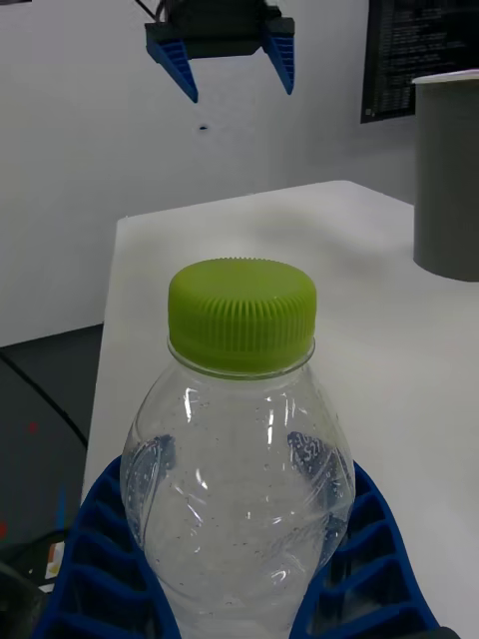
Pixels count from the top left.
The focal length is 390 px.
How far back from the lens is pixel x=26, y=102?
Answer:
The camera is 147.1 cm from pixel x=26, y=102.
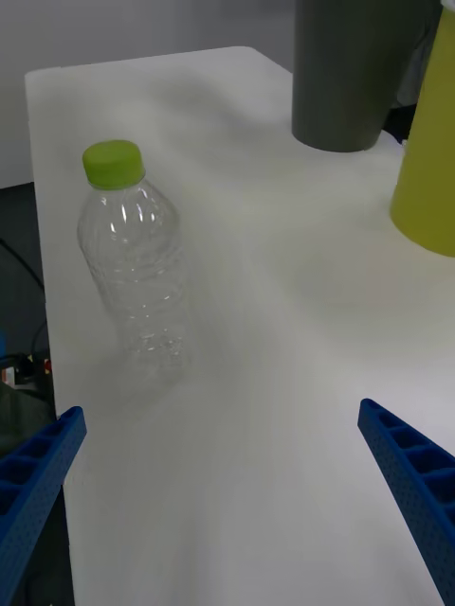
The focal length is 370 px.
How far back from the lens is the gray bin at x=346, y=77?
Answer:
The camera is 53.2 cm from the gray bin at x=346, y=77.
